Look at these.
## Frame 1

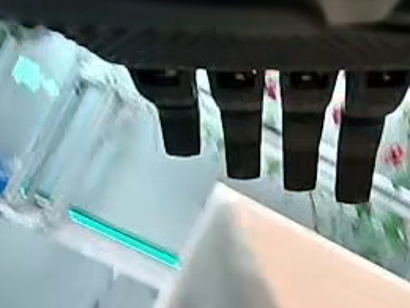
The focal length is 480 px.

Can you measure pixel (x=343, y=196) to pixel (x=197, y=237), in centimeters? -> That's roughly 8.4 cm.
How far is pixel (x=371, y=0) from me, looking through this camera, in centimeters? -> Approximately 6.2 cm.
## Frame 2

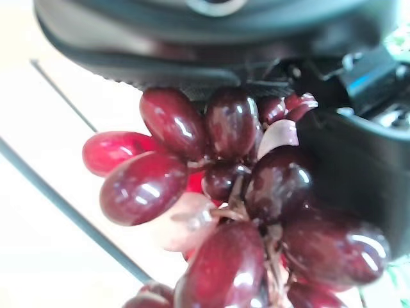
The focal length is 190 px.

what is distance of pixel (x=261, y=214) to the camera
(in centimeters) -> It's 6.9 cm away.
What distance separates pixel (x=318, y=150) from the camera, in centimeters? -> Estimated at 7.0 cm.
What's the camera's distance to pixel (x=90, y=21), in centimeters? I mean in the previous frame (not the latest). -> 7.0 cm, roughly.
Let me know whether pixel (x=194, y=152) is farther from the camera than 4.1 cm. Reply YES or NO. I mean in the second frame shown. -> YES
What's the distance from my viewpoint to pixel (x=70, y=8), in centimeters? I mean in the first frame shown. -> Depth: 6.8 cm.
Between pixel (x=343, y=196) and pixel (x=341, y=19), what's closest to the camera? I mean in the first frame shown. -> That would be pixel (x=341, y=19).
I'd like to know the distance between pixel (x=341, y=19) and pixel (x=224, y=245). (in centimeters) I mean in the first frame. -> Around 12.7 cm.
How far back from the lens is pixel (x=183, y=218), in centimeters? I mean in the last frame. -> Around 6.9 cm.
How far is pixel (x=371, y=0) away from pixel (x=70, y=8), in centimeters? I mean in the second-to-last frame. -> It comes to 3.9 cm.
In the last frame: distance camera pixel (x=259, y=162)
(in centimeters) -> About 7.6 cm from the camera.
